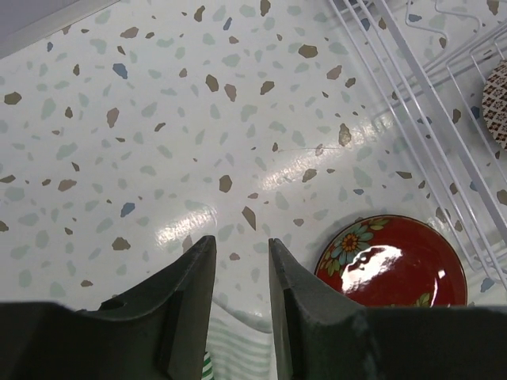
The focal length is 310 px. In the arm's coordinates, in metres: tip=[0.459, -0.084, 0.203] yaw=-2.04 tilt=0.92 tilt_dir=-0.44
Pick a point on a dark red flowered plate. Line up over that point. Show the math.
Dark red flowered plate: at (388, 260)
Where the gripper would land: (254, 228)
Offset right in the image ≈ 0.143 m
Offset up in the image ≈ -0.033 m
Image right, in the arm's axes = (cos(yaw), sin(yaw)) = (cos(-2.04), sin(-2.04)) = (-0.452, -0.892)
Image up, in the arm's axes = (-sin(yaw), cos(yaw)) = (0.892, -0.452)
Move = offset right · image right + offset up · image up = 0.143 · (-0.452, -0.892) + (-0.033) · (0.892, -0.452) = (-0.094, -0.113) m
New position = tip + move = (0.459, -0.084) + (-0.094, -0.113) = (0.365, -0.197) m
Distance to move = √((-0.094)² + (-0.113)²) = 0.147 m
Lined up before moving (within 0.02 m)? 0.147 ≥ 0.02, so no
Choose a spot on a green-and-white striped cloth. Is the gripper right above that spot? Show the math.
Green-and-white striped cloth: at (240, 350)
Where the gripper would land: (254, 228)
Offset right in the image ≈ -0.014 m
Offset up in the image ≈ -0.124 m
Image right, in the arm's axes = (cos(yaw), sin(yaw)) = (cos(-2.04), sin(-2.04)) = (-0.452, -0.892)
Image up, in the arm's axes = (-sin(yaw), cos(yaw)) = (0.892, -0.452)
Move = offset right · image right + offset up · image up = -0.014 · (-0.452, -0.892) + (-0.124) · (0.892, -0.452) = (-0.104, 0.069) m
New position = tip + move = (0.459, -0.084) + (-0.104, 0.069) = (0.355, -0.015) m
Distance to move = √((-0.104)² + 0.069²) = 0.125 m
Lined up (within 0.02 m)? 0.125 ≥ 0.02, so no
